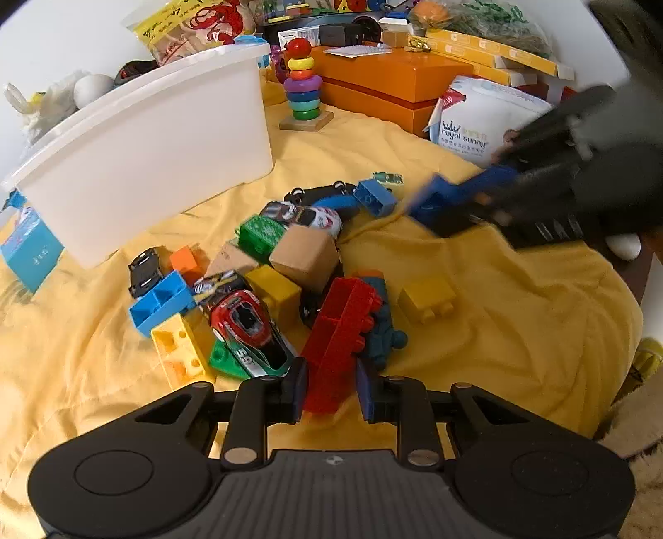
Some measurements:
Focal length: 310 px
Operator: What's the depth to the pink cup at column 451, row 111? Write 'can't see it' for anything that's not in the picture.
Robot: can't see it
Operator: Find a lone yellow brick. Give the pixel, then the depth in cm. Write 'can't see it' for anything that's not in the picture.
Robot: column 427, row 299, 19 cm
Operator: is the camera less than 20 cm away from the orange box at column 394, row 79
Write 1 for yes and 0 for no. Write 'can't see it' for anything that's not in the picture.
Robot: 0
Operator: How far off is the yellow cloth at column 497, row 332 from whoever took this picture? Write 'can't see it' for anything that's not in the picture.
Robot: Its depth is about 18 cm.
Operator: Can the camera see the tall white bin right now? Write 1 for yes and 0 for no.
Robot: 1
